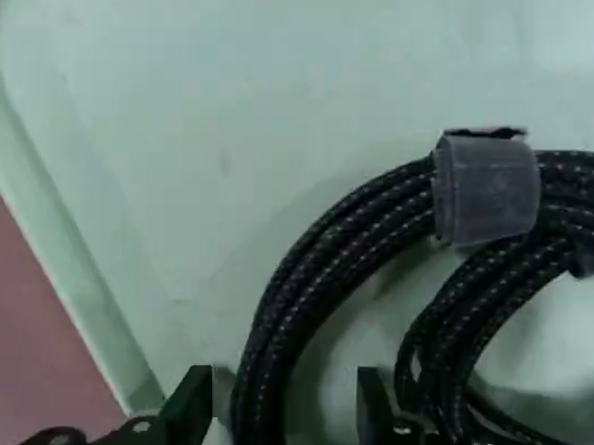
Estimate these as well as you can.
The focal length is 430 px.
Input: Tell me how far into the scene point (149, 259) sits, measured from the camera. (in m)
Output: about 0.146 metres
Input: Distance of point (505, 38) from the lens, in m?
Output: about 0.130 metres
Input: Measure the straight-line distance from point (505, 38) to point (149, 259). (in m)
Output: about 0.132 metres
Input: Need depth of point (127, 370) from the camera. (in m)
Output: about 0.151 metres
Input: Now find how far point (563, 19) is from point (127, 370). (in m)
Output: about 0.181 metres
Input: How far from the camera would you say point (400, 4) is, in m?
Output: about 0.128 metres
Input: Estimate the distance between the camera and point (563, 19). (in m)
Output: about 0.129 metres
Input: Need depth of point (171, 134) from the camera. (in m)
Output: about 0.136 metres
